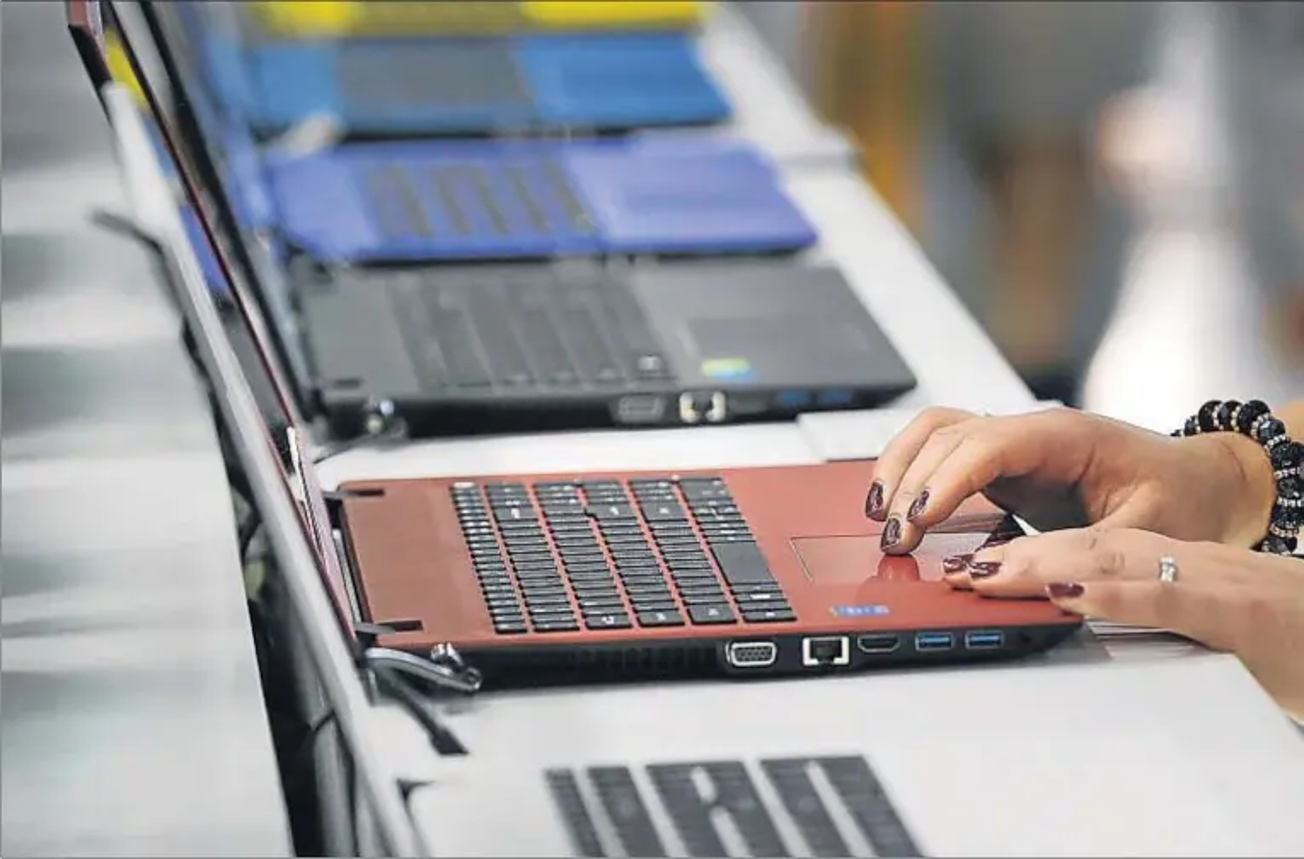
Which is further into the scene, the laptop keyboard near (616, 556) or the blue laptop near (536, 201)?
The blue laptop
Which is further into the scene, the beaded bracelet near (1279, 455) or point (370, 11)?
Point (370, 11)
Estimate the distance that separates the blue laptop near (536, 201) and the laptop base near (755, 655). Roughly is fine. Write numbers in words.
Fifty-six centimetres
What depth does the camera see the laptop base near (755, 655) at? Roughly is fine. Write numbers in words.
One hundred twenty centimetres
